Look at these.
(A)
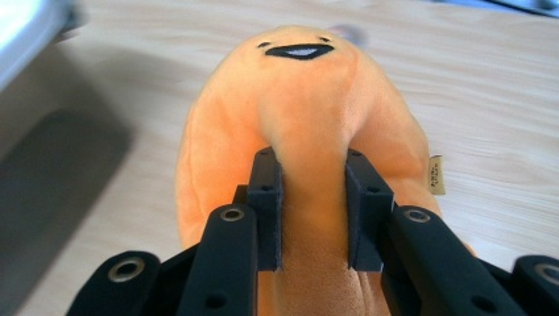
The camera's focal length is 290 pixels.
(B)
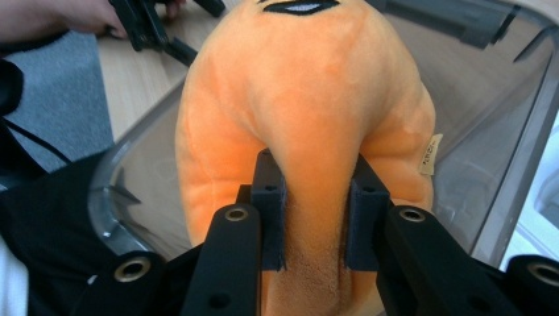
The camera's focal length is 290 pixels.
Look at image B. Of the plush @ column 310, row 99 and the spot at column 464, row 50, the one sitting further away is the spot at column 464, row 50.
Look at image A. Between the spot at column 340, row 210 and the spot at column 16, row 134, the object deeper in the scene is the spot at column 16, row 134.
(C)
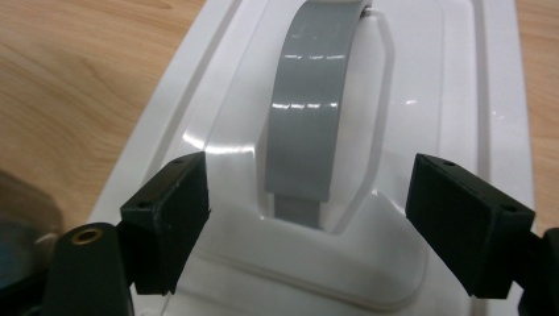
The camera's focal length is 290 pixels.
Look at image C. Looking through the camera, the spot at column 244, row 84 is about 151 millimetres away.
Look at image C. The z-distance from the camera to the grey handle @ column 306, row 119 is 98 millimetres.
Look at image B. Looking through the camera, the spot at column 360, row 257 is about 80 millimetres away.
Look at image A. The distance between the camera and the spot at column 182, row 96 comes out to 292 millimetres.
